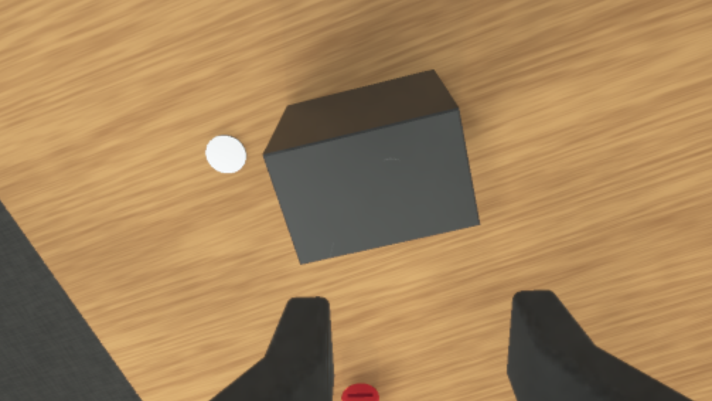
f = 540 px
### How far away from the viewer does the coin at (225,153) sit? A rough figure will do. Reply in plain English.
The z-distance from the camera to the coin at (225,153) is 272mm.

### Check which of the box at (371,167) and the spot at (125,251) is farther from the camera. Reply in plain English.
Checking the box at (371,167) against the spot at (125,251), the farther from the camera turns out to be the spot at (125,251).

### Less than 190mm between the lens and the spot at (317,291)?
No.

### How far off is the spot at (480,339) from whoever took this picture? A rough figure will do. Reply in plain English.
In this image, the depth of the spot at (480,339) is roughly 321mm.

